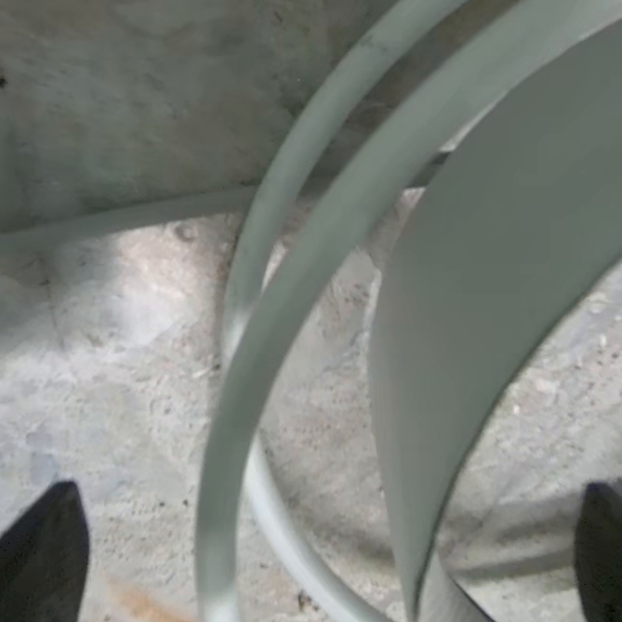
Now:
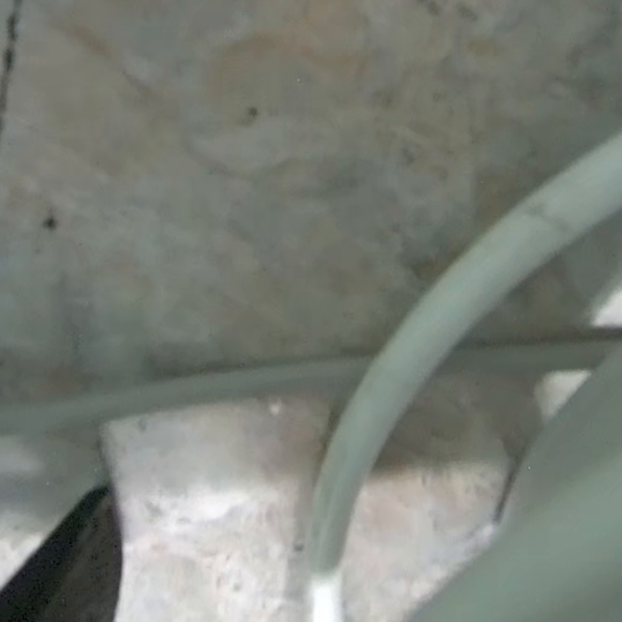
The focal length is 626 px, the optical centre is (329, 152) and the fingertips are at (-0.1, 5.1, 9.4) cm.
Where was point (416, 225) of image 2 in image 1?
[289, 73]
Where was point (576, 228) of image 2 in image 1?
[395, 52]
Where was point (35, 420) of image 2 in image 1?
out of view
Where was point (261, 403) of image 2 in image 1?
[178, 233]
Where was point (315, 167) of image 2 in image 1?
[210, 28]
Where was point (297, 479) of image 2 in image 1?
[210, 301]
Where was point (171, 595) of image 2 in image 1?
[111, 424]
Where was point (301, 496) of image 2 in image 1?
[215, 316]
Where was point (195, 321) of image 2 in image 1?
[122, 163]
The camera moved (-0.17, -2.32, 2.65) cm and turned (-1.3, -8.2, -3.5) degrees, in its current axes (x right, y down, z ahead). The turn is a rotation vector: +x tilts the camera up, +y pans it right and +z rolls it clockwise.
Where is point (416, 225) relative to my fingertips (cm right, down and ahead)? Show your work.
Match in image 1: (289, 73)
Lens distortion: small
Without the rotation = (289, 73) rotated by (1.3, 8.2, 3.5) degrees = (384, 59)
Shift in y = 59 - 225 = -166 px
Pixels from centre = 59 - 152 = -93 px
Depth = (focal length × move down - pixels from centre × move ahead) / shift = (626 × (-2.32) - (-93) × 2.65) / (-166) = (-1452.32 - (-246.45)) / (-166) = -1205.87 / (-166) = 7.3 cm
Right of the camera = (x - centre x) × depth / focal length = (416 - 329) × 7.3 / 626 = 1.0 cm
Down from the camera = (y - centre y) × depth / focal length = (225 - 152) × 7.3 / 626 = 0.9 cm
Offset = (right, down, depth) - fingertips = (1.0, 0.9, 7.3) - (-0.1, 5.1, 9.4) = (1.1, -4.2, -2.1) cm
Would the fingertips close on that exact spot? no
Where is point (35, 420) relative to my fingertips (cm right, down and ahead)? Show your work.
Match in image 1: out of view, so can't triangulate
Estimated depth ≈ 8.8 cm
Right of the camera ≈ -4.1 cm
Down from the camera ≈ 3.5 cm
Offset = (right, down, depth) - fingertips = (-4.1, 3.5, 8.8) - (-0.1, 5.1, 9.4) = (-4.0, -1.6, -0.6) cm
Would the fingertips close on that exact spot? maybe
